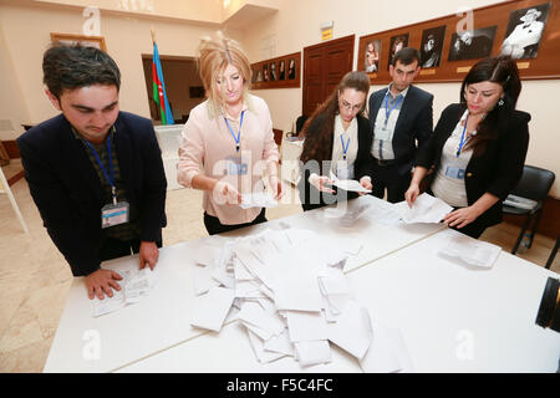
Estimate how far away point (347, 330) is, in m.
0.78
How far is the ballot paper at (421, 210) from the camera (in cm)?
138.0
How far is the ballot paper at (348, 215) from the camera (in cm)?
152.0
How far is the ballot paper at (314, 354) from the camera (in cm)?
72.4
